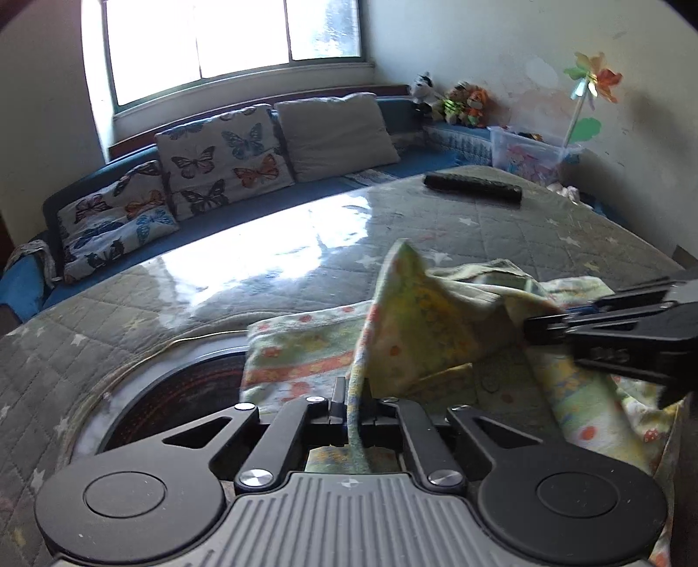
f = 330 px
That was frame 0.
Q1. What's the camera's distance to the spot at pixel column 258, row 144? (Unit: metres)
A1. 1.39

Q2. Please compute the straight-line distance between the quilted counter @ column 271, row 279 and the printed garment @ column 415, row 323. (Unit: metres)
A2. 0.17

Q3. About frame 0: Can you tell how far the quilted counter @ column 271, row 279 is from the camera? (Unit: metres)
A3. 0.31

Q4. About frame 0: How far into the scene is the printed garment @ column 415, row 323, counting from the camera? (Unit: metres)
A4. 0.19

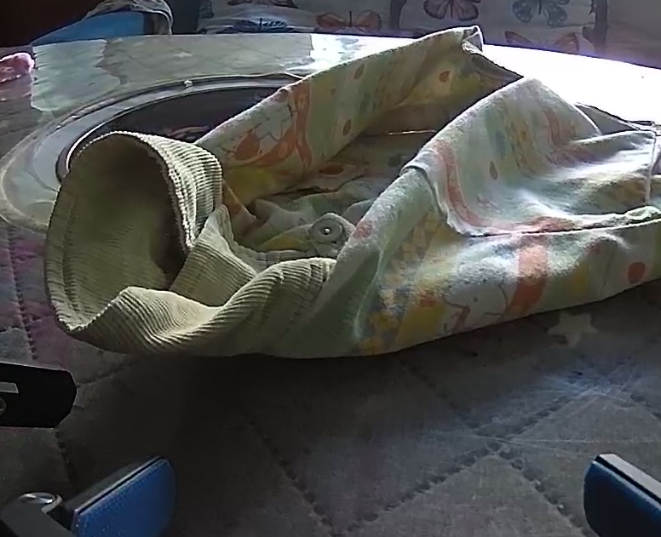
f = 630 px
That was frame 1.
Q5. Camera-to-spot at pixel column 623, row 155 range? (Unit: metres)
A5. 0.34

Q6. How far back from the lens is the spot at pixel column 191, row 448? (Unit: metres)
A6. 0.18

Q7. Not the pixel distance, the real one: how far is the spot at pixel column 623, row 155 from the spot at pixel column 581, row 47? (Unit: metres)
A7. 1.53

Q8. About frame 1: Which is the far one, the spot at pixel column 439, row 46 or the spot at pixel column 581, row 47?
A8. spot at pixel column 581, row 47

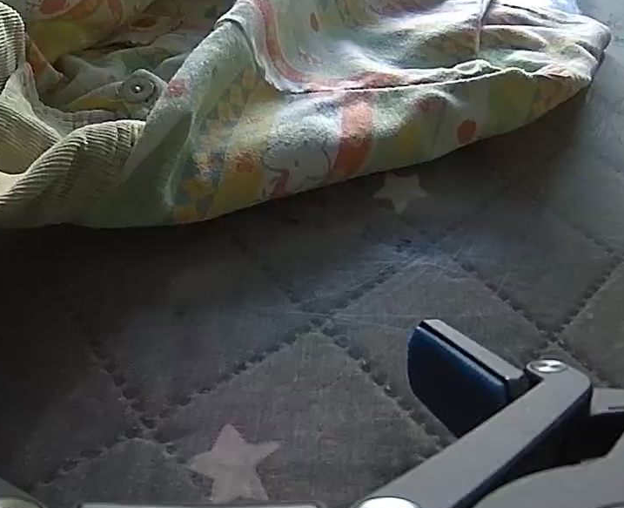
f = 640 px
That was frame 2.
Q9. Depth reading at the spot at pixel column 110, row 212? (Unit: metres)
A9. 0.17

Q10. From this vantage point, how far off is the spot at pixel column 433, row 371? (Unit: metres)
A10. 0.13

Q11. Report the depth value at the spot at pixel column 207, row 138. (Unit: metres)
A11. 0.20

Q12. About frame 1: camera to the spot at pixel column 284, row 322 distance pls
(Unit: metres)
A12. 0.18

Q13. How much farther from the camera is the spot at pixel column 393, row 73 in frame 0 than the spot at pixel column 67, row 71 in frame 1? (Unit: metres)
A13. 1.40

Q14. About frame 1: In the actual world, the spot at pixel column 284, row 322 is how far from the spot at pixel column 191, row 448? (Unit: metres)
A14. 0.05

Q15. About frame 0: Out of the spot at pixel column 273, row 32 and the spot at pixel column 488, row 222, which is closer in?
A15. spot at pixel column 488, row 222

